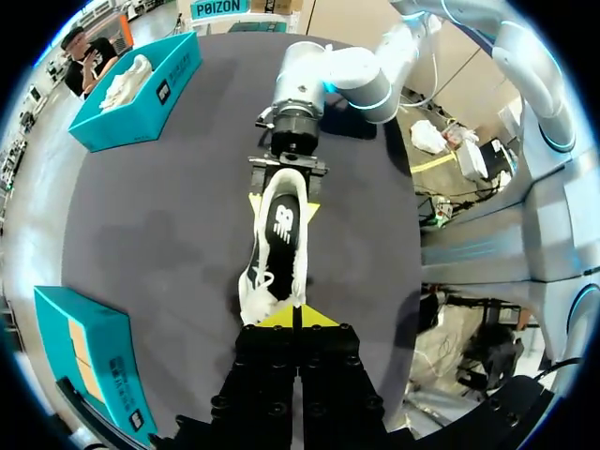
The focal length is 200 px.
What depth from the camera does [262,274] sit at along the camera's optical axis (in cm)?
25.8

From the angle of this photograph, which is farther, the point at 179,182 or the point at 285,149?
the point at 179,182

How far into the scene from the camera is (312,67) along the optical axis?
27.4 centimetres

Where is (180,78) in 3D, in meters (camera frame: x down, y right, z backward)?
(-0.419, -0.327, -0.352)

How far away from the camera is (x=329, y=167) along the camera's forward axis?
403mm

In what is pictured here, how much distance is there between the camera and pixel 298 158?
1.004ft

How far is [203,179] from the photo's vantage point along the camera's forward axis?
1.167 feet

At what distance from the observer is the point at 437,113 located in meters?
1.74

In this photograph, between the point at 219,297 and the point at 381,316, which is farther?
the point at 381,316

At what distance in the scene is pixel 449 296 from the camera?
3.055 ft

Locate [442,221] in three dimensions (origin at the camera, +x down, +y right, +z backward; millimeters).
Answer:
(-45, 815, -903)

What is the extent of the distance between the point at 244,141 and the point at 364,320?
446mm

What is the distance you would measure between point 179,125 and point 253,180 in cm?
28.7

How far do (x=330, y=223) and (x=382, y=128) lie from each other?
32.4 cm

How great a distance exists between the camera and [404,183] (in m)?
0.43

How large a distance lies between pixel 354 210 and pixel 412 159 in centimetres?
148.4

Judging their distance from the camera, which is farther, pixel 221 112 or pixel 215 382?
pixel 221 112
